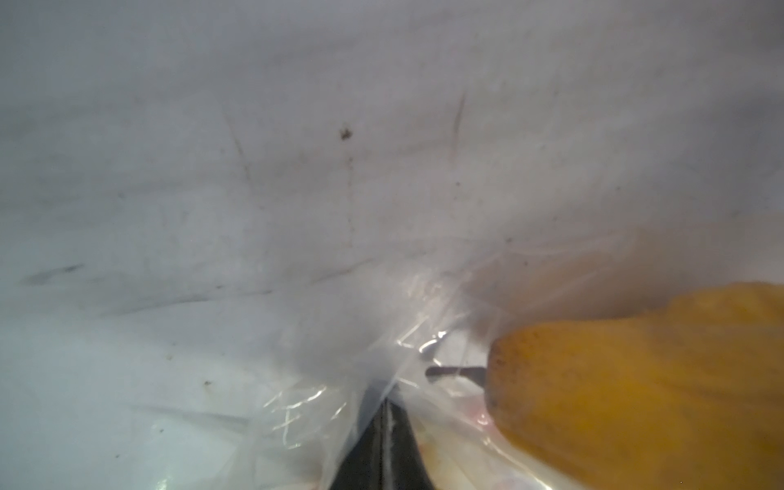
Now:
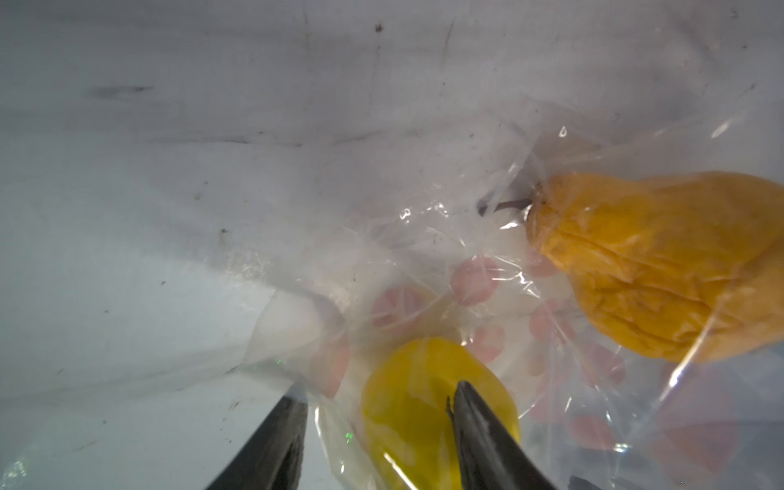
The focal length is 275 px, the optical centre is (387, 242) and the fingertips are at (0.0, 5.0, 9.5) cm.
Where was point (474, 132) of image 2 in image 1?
[513, 234]
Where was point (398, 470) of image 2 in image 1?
out of view
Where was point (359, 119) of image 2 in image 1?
[339, 250]
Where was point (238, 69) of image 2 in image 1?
[169, 225]
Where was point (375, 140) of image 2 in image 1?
[366, 270]
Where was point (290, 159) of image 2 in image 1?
[262, 308]
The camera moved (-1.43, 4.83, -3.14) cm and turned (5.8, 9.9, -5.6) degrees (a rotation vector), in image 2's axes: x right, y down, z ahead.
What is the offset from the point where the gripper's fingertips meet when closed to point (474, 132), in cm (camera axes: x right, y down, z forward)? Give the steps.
In image 1: (513, 234)
Lens distortion: small
With the camera's turn undone = (513, 234) rotated by (-5.8, -9.9, 5.6) degrees = (459, 271)
Shift in y = 271 - 132 = 139 px
Pixels from centre = 271 - 242 = 29 px
Depth = (focal length * move down - pixels from centre * move ahead) / shift = (275 * 4.83 - 29 * (-3.14)) / 139 = (1328.25 - (-91.06)) / 139 = 1419.31 / 139 = 10.2 cm
Right of the camera ~ 3.2 cm
Down from the camera ~ -3.8 cm
Offset = (right, down, depth) - fingertips = (3.2, -3.8, 10.2) - (0.0, 5.0, 9.5) = (3.2, -8.8, 0.7) cm
Between the fingers? no
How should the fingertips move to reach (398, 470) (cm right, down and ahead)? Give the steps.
In image 1: out of view, so can't triangulate
Depth ~ 9.5 cm
Right of the camera ~ 0.4 cm
Down from the camera ~ 7.4 cm
Offset = (right, down, depth) - fingertips = (0.4, 7.4, 9.5) - (0.0, 5.0, 9.5) = (0.4, 2.4, 0.0) cm
Between the fingers? no
